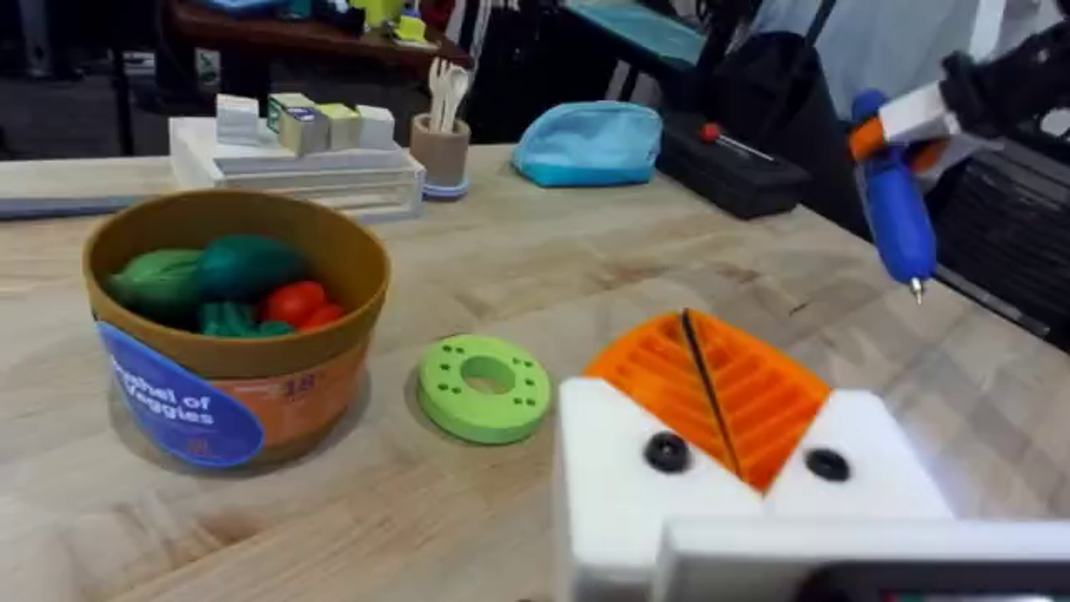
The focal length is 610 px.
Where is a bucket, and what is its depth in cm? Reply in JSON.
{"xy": [251, 412], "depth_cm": 28.3}
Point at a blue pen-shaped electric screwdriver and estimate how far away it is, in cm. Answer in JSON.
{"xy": [896, 214], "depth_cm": 52.4}
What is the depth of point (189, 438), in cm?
28.9
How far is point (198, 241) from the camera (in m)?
0.347
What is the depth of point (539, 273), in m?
0.566
